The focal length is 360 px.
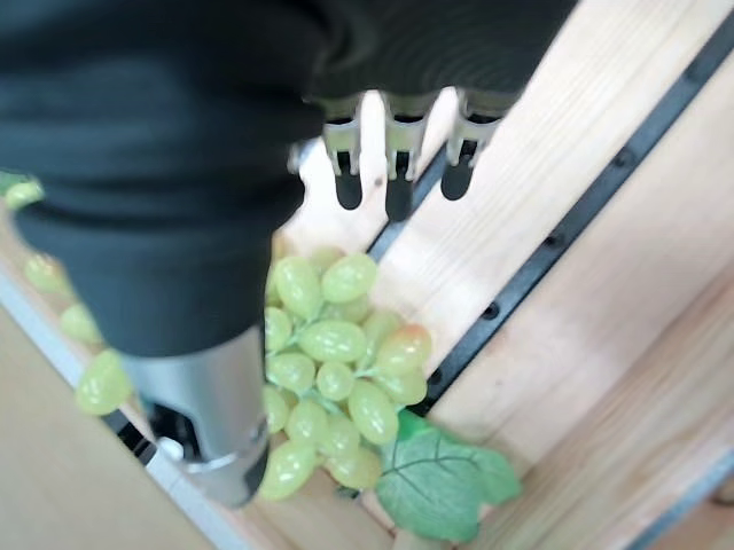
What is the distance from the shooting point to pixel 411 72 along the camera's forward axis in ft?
0.22

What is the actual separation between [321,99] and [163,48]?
52mm

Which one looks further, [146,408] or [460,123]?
[460,123]

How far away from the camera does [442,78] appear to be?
71mm

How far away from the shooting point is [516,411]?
0.21m

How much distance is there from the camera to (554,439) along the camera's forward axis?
0.20m

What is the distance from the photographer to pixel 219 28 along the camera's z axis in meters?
0.04

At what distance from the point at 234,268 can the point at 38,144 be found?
0.02 meters

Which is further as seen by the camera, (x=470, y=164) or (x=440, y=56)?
(x=470, y=164)

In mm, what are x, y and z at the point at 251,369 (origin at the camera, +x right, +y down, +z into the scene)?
(-17, 14, 63)

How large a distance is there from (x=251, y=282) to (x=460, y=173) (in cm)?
12.7

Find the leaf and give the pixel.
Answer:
[442,487]

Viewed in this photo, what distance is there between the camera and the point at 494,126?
12.0cm

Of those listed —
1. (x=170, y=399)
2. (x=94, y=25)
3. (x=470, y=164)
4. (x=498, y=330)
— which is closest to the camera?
(x=94, y=25)

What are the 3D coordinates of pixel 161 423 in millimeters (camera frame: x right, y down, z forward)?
(-31, 22, 60)

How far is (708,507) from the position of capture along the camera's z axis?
11.3cm

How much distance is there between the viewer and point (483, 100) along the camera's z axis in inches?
3.66
